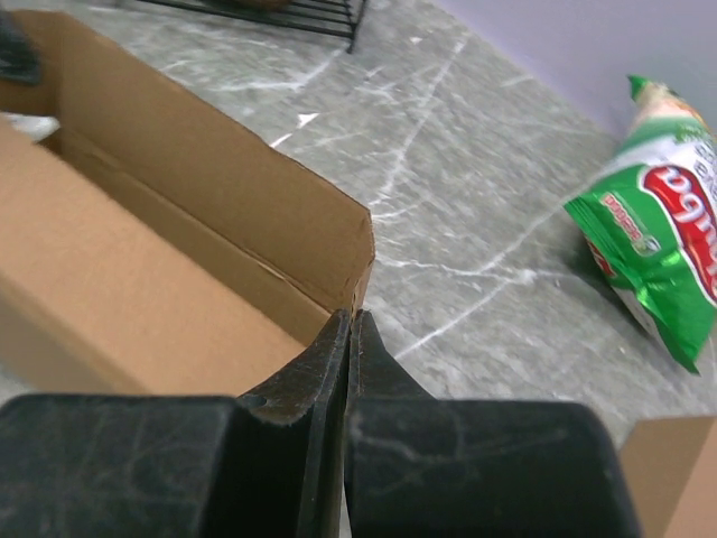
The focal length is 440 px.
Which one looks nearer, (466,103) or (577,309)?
(577,309)

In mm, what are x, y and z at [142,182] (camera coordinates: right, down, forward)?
(-101, -38, 197)

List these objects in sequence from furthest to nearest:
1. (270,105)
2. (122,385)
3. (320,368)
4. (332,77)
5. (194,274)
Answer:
(332,77) → (270,105) → (194,274) → (122,385) → (320,368)

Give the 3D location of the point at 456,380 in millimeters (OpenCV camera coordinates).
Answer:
(63, 80, 309)

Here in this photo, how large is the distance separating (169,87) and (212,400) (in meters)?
0.175

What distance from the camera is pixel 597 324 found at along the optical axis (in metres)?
0.377

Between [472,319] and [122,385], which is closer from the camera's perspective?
[122,385]

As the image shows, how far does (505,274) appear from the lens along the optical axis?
370 mm

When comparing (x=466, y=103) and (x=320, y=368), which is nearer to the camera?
(x=320, y=368)

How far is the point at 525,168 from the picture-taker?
0.444 m

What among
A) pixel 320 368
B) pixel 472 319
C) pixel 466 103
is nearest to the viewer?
pixel 320 368

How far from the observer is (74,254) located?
145 millimetres

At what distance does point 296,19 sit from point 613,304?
406mm

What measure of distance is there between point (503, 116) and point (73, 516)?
0.508 metres

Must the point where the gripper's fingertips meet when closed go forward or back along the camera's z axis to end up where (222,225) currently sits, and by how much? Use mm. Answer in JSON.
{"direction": "forward", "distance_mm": 40}

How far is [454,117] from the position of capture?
446mm

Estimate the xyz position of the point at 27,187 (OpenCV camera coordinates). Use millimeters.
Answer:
(-120, -28, 154)

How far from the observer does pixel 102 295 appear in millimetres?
142

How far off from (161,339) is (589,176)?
468 millimetres

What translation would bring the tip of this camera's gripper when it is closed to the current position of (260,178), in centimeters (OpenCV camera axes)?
(-3.7, -5.3, 2.4)

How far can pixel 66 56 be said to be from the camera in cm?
18.5

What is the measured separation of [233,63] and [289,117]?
0.073m

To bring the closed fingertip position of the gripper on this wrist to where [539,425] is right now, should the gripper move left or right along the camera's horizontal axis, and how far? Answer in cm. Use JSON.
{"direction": "right", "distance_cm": 1.8}

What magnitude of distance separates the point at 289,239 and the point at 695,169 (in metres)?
0.341

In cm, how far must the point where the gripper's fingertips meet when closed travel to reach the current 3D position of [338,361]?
5.1

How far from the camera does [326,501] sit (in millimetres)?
70

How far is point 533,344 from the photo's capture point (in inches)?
13.60
